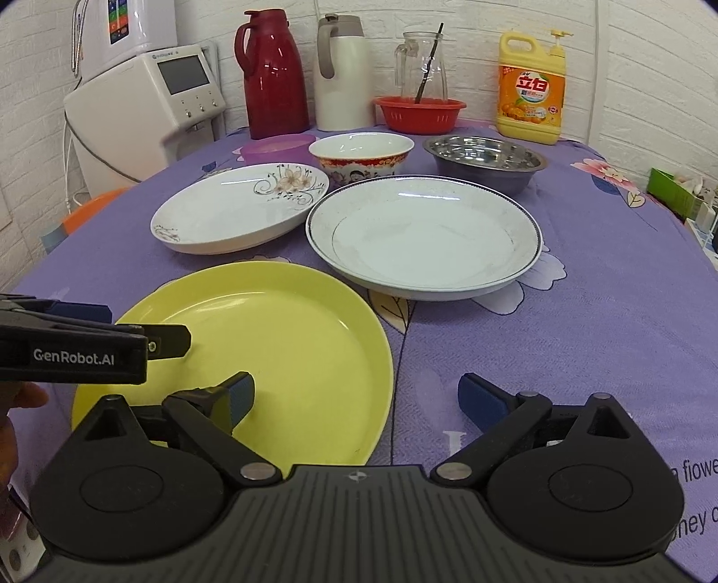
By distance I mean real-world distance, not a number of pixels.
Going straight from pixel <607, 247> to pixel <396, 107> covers 448 millimeters.
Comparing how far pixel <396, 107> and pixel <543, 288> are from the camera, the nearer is pixel <543, 288>.
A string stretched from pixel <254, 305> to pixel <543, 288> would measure 199 millimeters.
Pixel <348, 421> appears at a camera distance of 144 millimeters.
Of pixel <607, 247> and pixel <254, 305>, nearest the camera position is pixel <254, 305>.
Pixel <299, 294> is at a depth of 211 millimeters.
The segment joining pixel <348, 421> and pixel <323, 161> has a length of 253 millimeters.
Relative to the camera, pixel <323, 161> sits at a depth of 312 millimeters.
